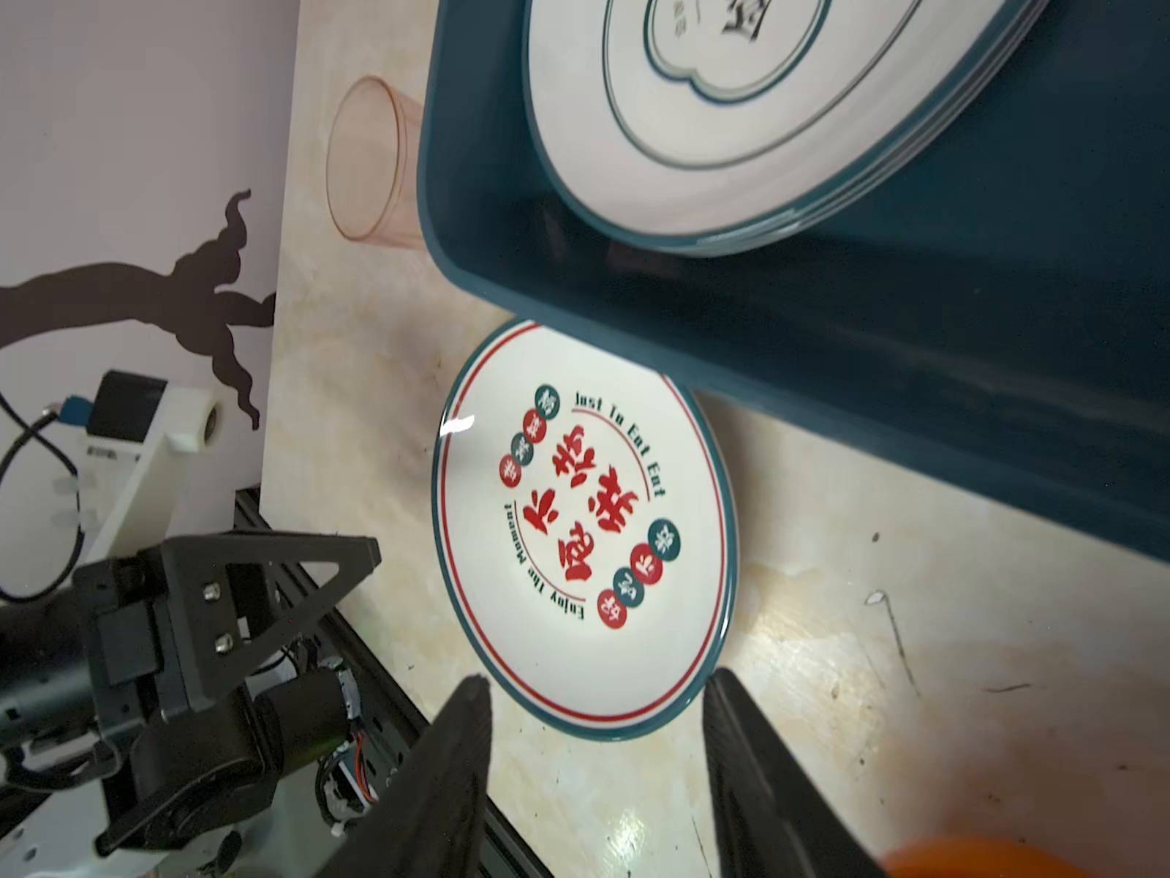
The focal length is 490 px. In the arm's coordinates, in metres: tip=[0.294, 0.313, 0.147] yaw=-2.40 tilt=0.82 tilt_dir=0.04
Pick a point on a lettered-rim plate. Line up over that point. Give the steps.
Lettered-rim plate: pixel (597, 678)
Spot straight below the gripper: (800, 558)
Offset right in the picture ≈ -0.095 m
Offset up in the picture ≈ -0.069 m
Picture right, in the arm's axes = (cos(yaw), sin(yaw)) = (cos(-2.40), sin(-2.40)) = (-0.737, -0.675)
Picture up, in the arm's axes = (-sin(yaw), cos(yaw)) = (0.675, -0.737)
Move = offset right * picture right + offset up * picture up = -0.095 * (-0.737, -0.675) + (-0.069) * (0.675, -0.737) = (0.023, 0.115) m
Goal = tip + move = (0.294, 0.313) + (0.023, 0.115) = (0.317, 0.428) m
Length of the move = sqrt(0.023^2 + 0.115^2) = 0.117 m
Lined up before the move (within 0.02 m)? 0.117 >= 0.02, so no
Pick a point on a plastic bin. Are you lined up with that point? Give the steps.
Plastic bin: pixel (1046, 324)
Spot straight below the gripper: (800, 558)
Offset right in the picture ≈ 0.074 m
Offset up in the picture ≈ 0.078 m
Picture right, in the arm's axes = (cos(yaw), sin(yaw)) = (cos(-2.40), sin(-2.40)) = (-0.737, -0.675)
Picture up, in the arm's axes = (-sin(yaw), cos(yaw)) = (0.675, -0.737)
Move = offset right * picture right + offset up * picture up = 0.074 * (-0.737, -0.675) + 0.078 * (0.675, -0.737) = (-0.002, -0.107) m
Goal = tip + move = (0.294, 0.313) + (-0.002, -0.107) = (0.292, 0.206) m
Length of the move = sqrt((-0.002)^2 + (-0.107)^2) = 0.107 m
Lined up (within 0.02 m)? 0.107 >= 0.02, so no
